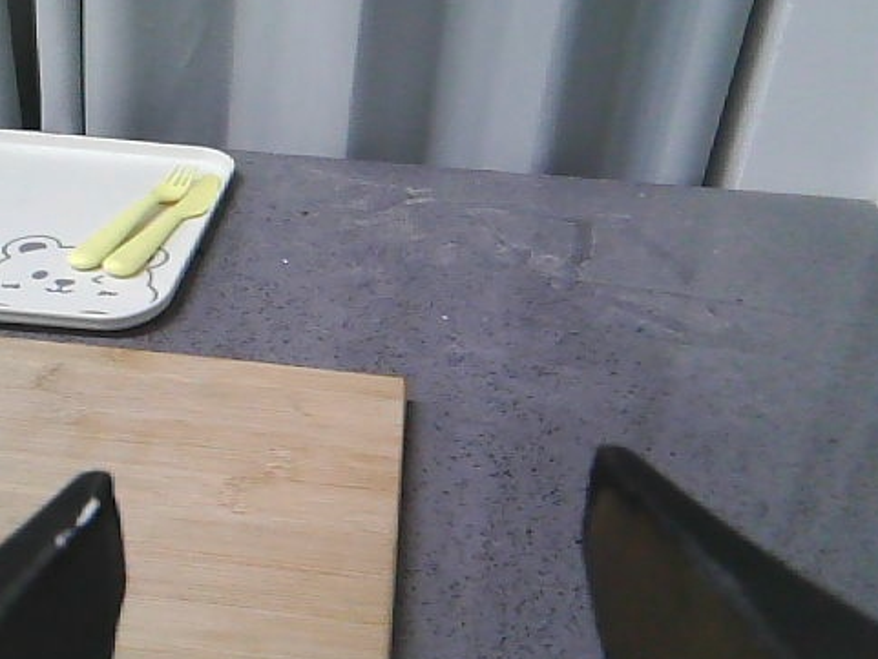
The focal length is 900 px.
Would moving the gripper 0.4 m in its pointing direction leave it still before the cutting board at pixel x=258, y=473? no
How far should the hand move laterally to line up with the cutting board at pixel x=258, y=473? Tell me briefly. Around 0.041 m to the left.
